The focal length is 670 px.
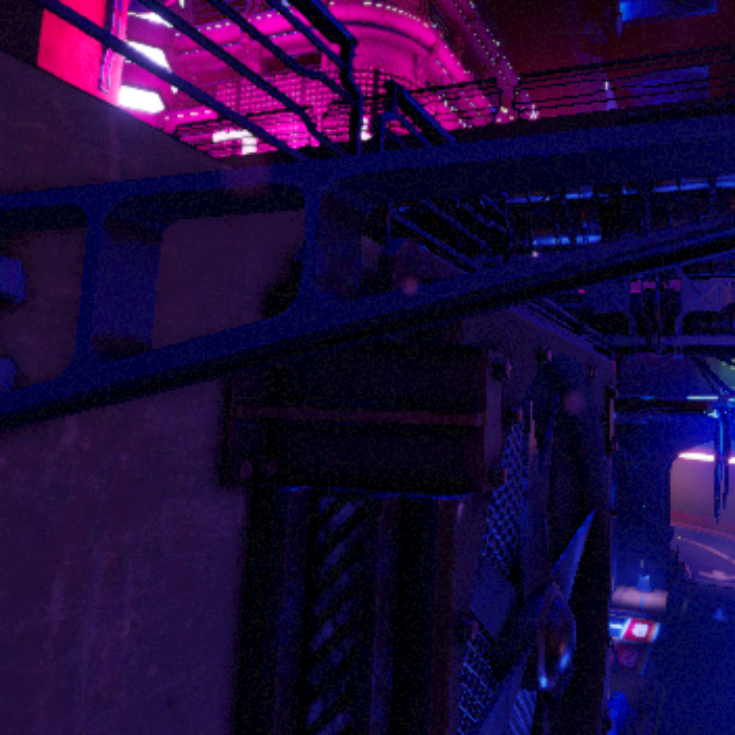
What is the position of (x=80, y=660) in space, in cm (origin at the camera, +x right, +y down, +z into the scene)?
(-91, 96, 245)

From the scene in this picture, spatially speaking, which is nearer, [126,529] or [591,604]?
[126,529]

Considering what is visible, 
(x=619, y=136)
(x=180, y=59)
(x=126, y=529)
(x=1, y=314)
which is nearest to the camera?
(x=619, y=136)

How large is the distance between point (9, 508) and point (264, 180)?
1424mm

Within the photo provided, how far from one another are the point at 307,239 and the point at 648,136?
655mm

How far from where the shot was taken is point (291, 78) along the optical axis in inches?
1269

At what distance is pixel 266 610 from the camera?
2902 mm

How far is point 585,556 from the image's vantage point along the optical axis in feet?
20.1

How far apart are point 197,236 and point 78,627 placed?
1459mm

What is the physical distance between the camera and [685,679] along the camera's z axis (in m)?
30.8

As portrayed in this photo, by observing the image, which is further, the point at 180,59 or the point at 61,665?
the point at 180,59

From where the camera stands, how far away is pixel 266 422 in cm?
319

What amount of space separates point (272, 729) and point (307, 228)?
2299 millimetres

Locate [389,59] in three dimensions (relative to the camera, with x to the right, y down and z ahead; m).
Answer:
(1.25, -15.71, 33.54)

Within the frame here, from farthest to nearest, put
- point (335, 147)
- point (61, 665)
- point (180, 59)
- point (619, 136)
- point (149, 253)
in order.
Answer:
point (180, 59) > point (335, 147) > point (61, 665) > point (149, 253) > point (619, 136)

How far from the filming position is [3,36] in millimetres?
7555

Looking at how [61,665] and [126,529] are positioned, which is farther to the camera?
[126,529]

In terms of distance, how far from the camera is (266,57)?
35918 mm

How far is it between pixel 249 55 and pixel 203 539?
37.9 meters

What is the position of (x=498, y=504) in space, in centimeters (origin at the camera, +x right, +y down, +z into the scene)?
(92, 93, 455)

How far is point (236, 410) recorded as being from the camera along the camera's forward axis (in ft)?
9.86

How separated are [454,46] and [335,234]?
42.6m

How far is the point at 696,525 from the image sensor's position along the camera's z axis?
73515 millimetres
